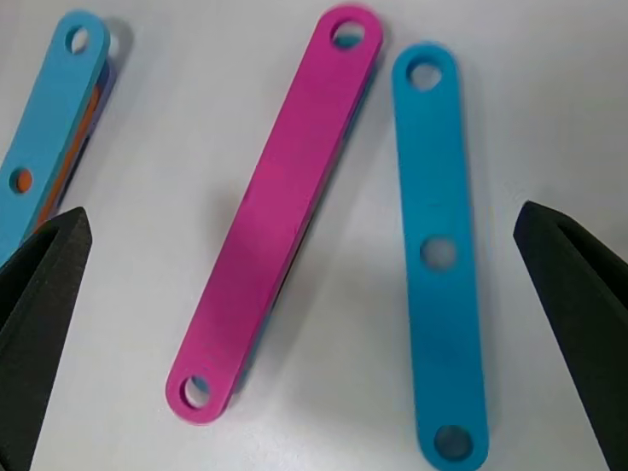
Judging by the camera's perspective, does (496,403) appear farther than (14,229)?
No

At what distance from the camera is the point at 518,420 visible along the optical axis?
5.97 inches

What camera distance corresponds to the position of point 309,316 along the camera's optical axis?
165mm

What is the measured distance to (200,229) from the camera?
17.4cm

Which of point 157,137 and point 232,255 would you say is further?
point 157,137

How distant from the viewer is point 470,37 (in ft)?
0.541

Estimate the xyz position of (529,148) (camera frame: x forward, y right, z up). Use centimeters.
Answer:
(15.9, 5.8, 2.4)

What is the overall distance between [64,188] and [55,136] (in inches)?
0.76

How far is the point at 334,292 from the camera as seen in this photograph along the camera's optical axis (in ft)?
0.540

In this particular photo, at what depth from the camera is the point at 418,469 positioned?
0.155 meters

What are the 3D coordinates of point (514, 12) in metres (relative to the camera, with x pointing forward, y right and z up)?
(0.163, 0.056, 0.063)

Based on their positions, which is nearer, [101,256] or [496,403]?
[496,403]

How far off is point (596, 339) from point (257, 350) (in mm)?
96

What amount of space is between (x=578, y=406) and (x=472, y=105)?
86 mm

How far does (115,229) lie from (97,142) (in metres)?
0.031

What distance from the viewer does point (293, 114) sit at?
6.33 inches

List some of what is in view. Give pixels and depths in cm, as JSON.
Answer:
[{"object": "pink strip", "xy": [274, 216], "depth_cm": 15.9}]

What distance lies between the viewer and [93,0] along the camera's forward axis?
0.191 metres
